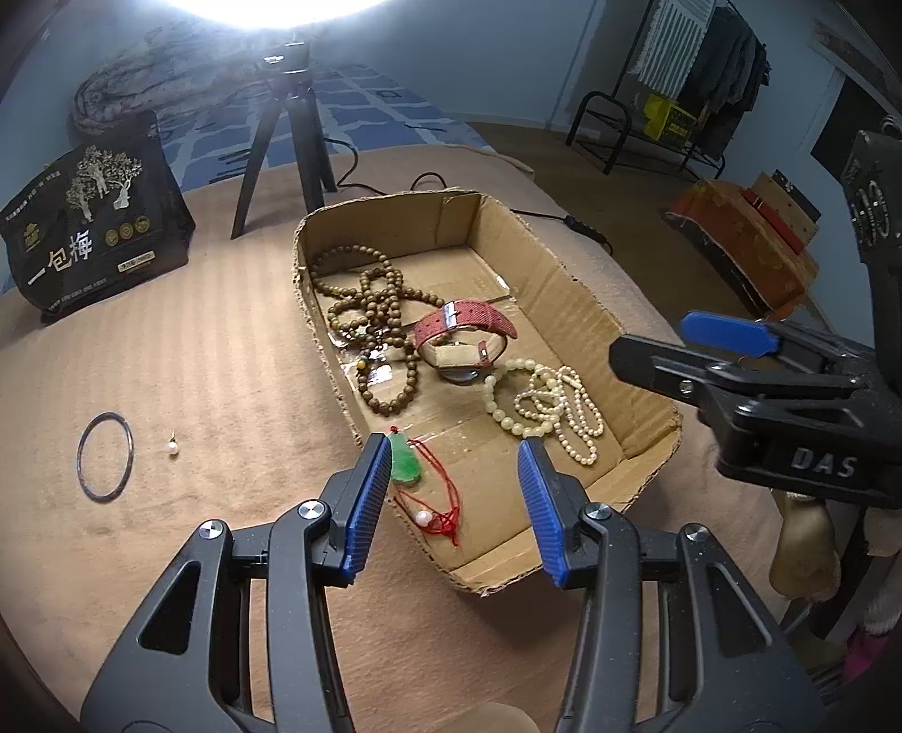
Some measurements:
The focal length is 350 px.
the red-strapped watch width (real): 6.4cm
the cardboard box at <452, 243> distance from lens: 32.0cm
lens-to-green pendant distance: 19.1cm
distance camera to the red-strapped watch: 20.1cm
